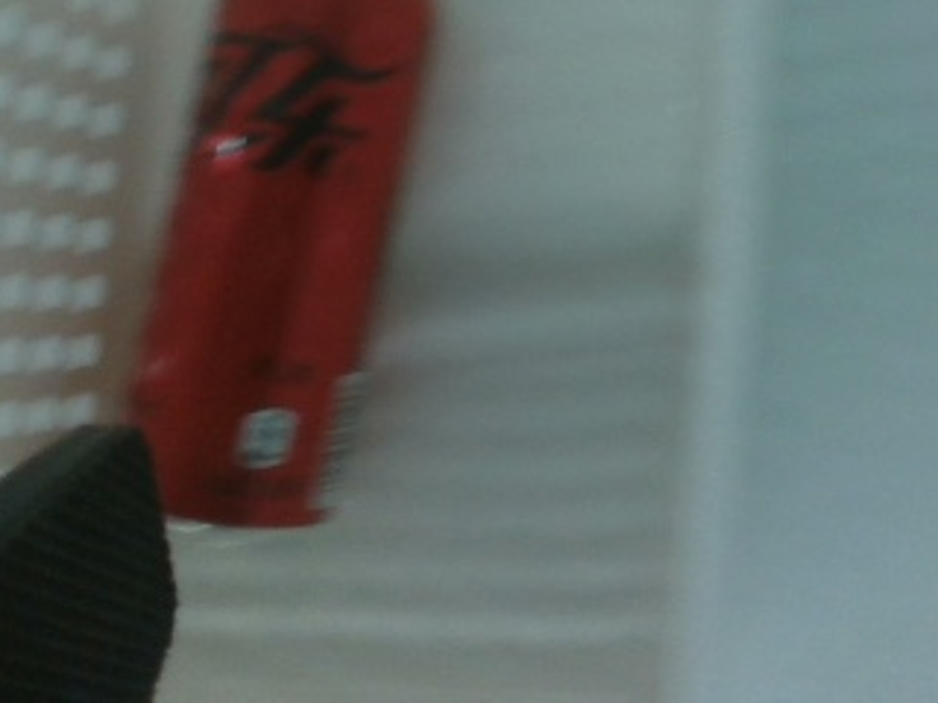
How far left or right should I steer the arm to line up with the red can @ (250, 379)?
The lateral offset of the red can from the gripper fingertips is 8.9 cm to the left.
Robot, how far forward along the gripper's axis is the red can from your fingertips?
Depth-wise, along the approach, the red can lies in front of the fingers by 16.5 cm.
